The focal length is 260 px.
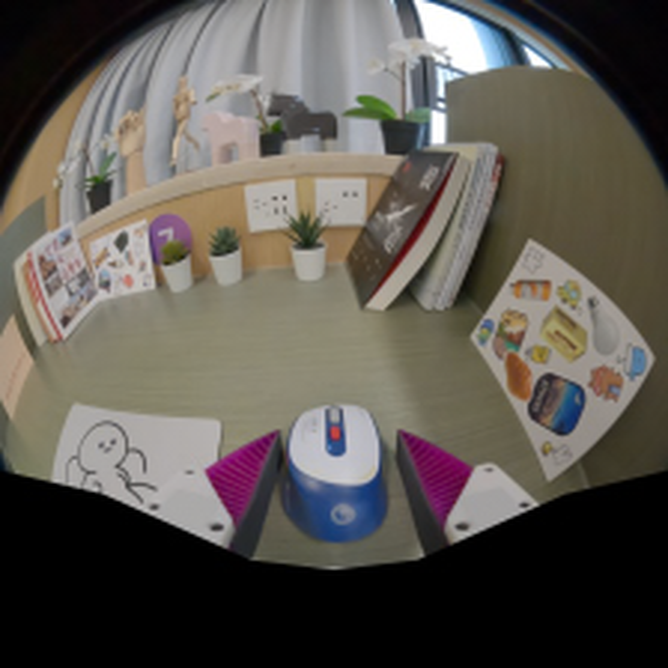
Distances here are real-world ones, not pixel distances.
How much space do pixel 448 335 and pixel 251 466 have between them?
275 mm

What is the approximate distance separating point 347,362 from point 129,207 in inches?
20.45

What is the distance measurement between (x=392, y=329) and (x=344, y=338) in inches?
2.44

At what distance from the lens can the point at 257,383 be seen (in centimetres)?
25.1

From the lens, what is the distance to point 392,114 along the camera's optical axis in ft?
1.166

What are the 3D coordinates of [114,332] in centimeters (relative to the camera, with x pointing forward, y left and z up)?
(32.4, 37.6, 0.1)

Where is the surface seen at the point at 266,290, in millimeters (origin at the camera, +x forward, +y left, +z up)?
(404, 108, 68)

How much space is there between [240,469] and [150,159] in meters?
0.882

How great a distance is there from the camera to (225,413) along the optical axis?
0.220 m

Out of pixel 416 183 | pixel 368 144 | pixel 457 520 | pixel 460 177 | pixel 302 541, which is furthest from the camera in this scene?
pixel 368 144

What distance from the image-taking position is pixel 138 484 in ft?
0.473

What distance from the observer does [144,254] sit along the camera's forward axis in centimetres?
40.7

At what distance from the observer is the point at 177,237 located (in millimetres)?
408

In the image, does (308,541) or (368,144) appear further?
(368,144)

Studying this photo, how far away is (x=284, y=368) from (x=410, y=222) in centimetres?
22.8

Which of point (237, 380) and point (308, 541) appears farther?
point (237, 380)

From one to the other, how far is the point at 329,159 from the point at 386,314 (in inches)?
10.91

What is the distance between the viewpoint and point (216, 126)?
357 millimetres

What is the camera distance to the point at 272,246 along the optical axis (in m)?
0.447

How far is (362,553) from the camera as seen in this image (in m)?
0.124

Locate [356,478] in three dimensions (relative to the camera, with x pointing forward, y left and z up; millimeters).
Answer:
(138, -13, -86)

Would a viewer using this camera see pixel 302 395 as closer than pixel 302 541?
No

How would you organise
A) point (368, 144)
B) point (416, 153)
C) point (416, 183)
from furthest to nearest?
point (368, 144) → point (416, 153) → point (416, 183)
